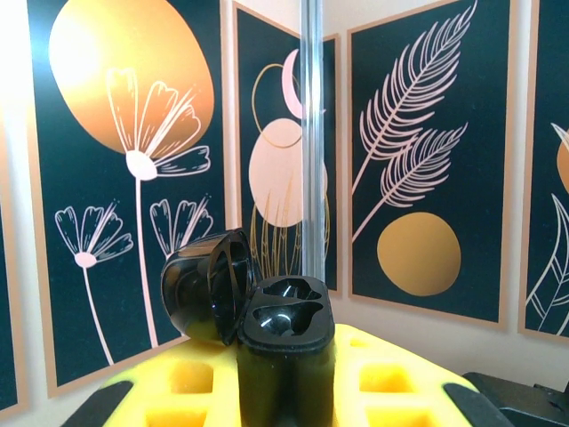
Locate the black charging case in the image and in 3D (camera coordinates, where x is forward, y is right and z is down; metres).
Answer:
(284,357), at (0.062, 0.000, 0.025)

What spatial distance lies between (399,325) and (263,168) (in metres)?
0.460

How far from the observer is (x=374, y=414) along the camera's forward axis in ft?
0.187

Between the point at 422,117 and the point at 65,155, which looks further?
the point at 422,117

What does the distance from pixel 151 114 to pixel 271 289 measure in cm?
53.7

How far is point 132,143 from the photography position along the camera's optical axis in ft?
1.751

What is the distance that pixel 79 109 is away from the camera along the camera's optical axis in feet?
1.551

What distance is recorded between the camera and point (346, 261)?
2.815 ft

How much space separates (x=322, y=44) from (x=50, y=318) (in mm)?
782

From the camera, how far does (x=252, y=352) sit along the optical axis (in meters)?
0.064

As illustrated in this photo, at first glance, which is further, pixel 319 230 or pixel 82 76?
pixel 319 230

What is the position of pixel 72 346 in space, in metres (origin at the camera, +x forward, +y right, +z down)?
(0.478, -0.289, 0.180)

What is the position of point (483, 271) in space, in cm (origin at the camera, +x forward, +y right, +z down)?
(67.1, 38.5, 10.8)

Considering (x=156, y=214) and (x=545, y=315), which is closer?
(x=156, y=214)

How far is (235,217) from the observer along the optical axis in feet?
2.310

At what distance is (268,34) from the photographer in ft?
2.479

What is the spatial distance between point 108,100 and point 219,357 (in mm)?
529

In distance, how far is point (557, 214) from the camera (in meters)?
0.591
